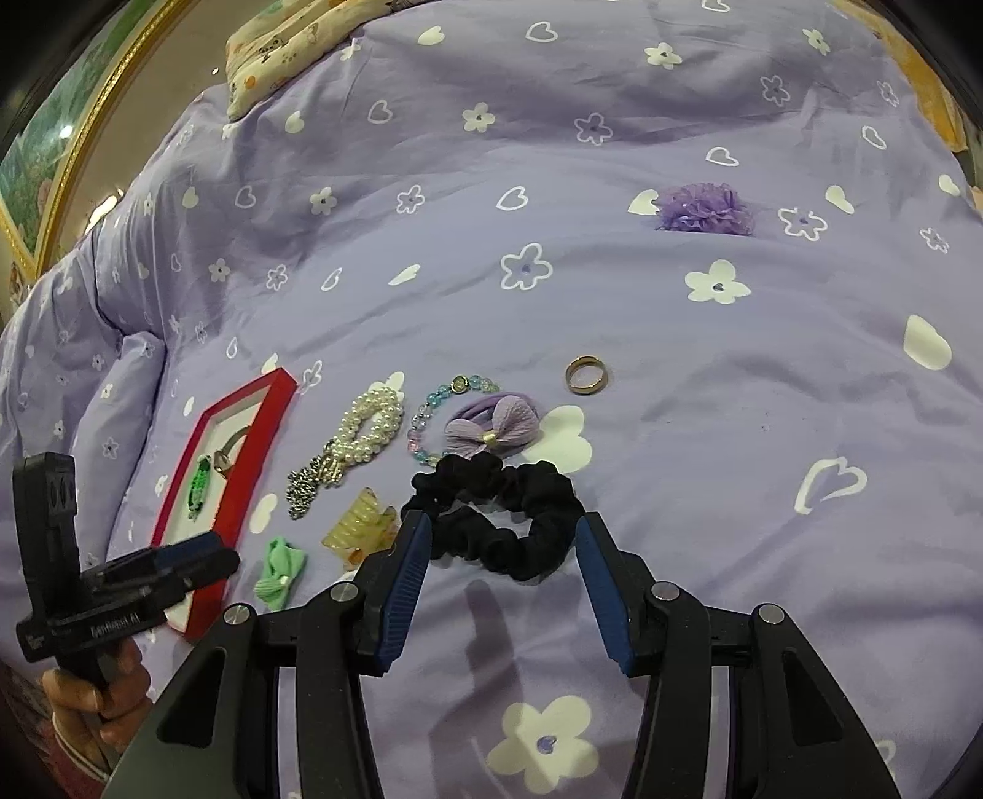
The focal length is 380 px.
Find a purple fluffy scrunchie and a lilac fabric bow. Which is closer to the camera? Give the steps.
Purple fluffy scrunchie: at (701, 206), depth ≈ 21.5 cm
Lilac fabric bow: at (513, 417), depth ≈ 19.4 cm
Compare the depths: 19.4 < 21.5
Closer: lilac fabric bow
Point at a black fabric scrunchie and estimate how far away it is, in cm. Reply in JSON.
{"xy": [534, 489], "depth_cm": 16.0}
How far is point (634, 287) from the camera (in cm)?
22.9
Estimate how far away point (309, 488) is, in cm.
25.5
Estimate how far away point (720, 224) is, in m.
0.209
